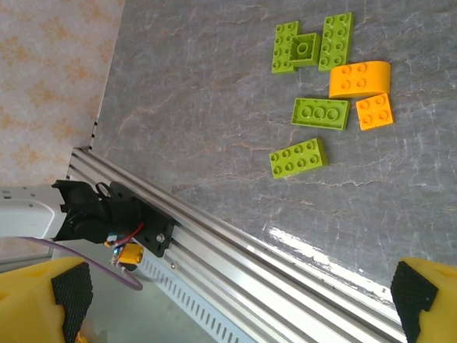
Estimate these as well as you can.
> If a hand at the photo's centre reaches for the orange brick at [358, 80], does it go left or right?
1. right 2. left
1
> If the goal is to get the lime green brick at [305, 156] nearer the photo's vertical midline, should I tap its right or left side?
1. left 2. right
2
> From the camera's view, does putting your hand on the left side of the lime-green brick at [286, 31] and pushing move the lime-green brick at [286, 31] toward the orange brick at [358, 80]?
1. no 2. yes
2
